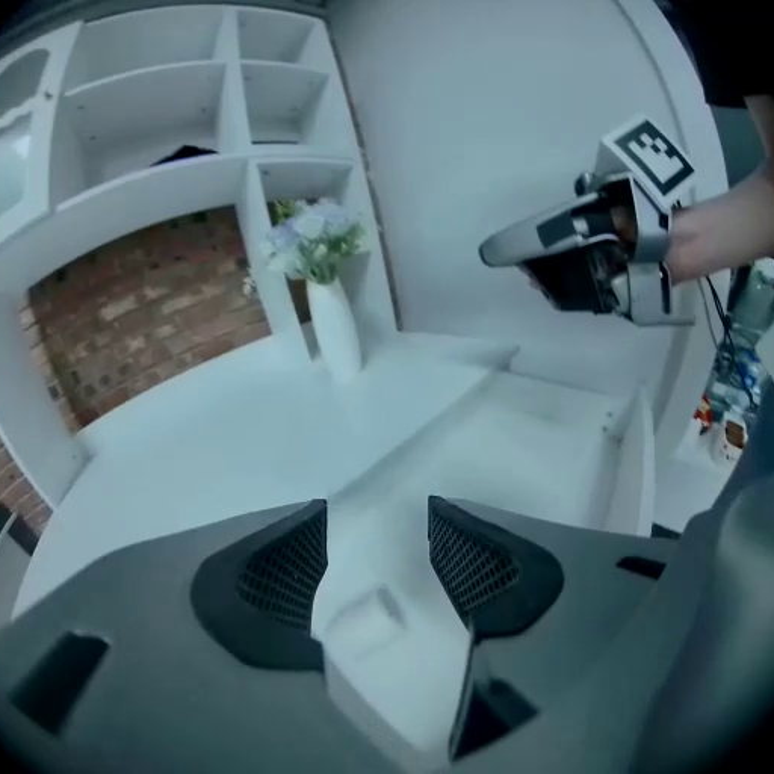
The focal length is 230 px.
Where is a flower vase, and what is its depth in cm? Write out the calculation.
Pixel: (331, 318)
Endpoints: (316, 333), (354, 324)
Span in pixels = √((354 − 316)² + (333 − 324)²) = 39 px
Real span ≈ 6.9 cm
Depth = focal length × real span / span in pixels = 230 × 6.9 / 39 = 40.7 cm
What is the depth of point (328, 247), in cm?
29.1
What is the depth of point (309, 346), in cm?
67.5
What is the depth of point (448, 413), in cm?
30.6
